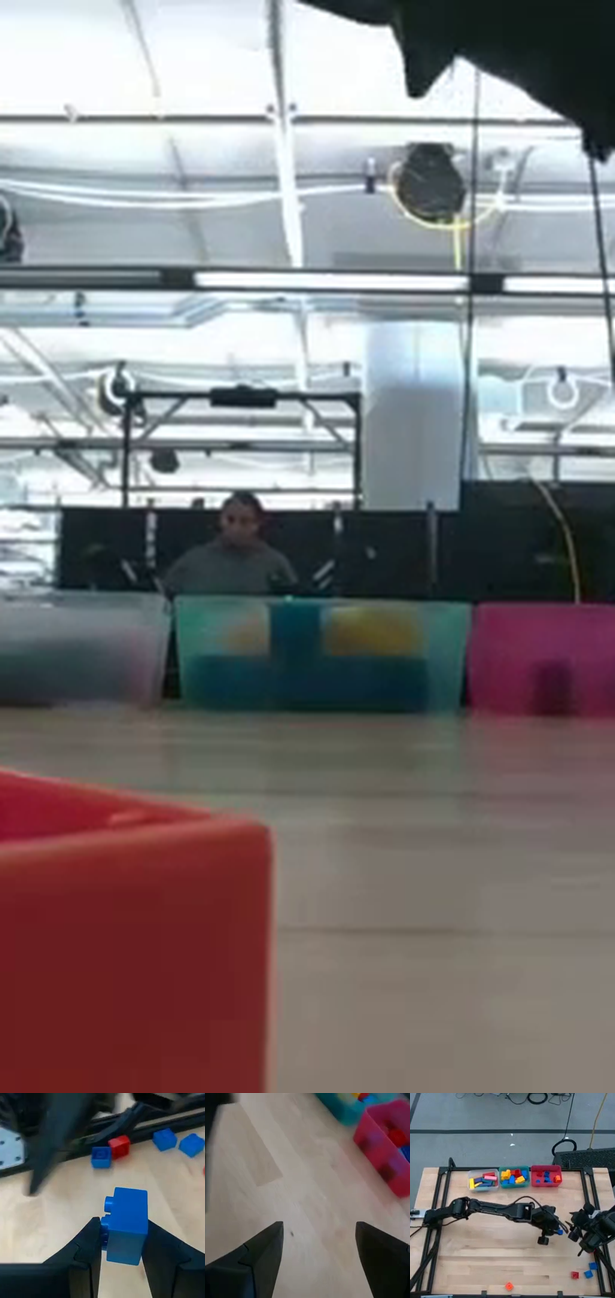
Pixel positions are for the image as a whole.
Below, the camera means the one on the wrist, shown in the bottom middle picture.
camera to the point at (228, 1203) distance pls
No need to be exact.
From the look of it, the point at (228, 1203) is 26 centimetres from the camera.
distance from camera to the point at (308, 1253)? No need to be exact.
In camera coordinates, the point at (308, 1253) has a depth of 26 centimetres.
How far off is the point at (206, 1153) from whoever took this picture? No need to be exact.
The distance between the camera and the point at (206, 1153) comes out to 10 centimetres.
